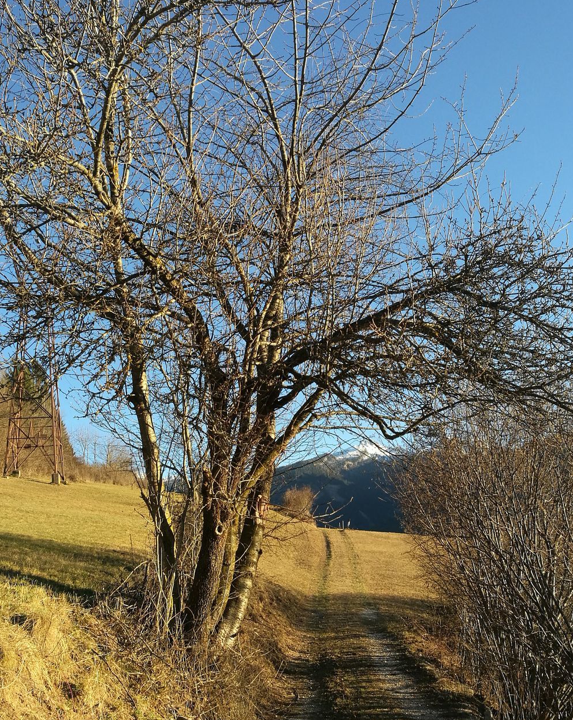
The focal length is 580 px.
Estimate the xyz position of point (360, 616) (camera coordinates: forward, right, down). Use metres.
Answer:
(18.06, 2.27, 7.91)

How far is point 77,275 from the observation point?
19.5ft

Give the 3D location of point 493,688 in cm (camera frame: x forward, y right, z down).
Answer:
(744, 263, 417)

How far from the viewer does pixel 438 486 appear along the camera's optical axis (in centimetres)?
983

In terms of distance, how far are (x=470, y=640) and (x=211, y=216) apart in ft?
23.3

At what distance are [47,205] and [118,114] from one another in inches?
74.6

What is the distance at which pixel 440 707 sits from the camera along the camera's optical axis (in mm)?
9345

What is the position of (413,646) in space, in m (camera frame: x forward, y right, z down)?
(13.85, 3.01, 6.78)

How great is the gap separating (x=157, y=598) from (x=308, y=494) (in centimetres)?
1174

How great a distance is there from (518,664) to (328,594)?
17417mm

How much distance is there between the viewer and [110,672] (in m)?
5.57

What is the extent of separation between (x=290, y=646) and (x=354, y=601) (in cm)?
824

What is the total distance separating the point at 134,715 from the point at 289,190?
5667 mm

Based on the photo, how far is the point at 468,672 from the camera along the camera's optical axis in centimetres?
1129

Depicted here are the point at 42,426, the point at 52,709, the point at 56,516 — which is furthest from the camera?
the point at 42,426

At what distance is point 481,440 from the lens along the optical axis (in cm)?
844

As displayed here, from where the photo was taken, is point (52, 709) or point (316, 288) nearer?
point (52, 709)

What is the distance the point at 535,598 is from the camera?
5214 millimetres

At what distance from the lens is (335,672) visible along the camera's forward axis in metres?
11.5

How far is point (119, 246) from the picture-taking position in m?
5.90

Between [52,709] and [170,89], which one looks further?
[170,89]

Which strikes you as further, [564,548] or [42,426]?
[42,426]

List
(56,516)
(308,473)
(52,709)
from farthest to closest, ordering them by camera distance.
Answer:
1. (56,516)
2. (308,473)
3. (52,709)
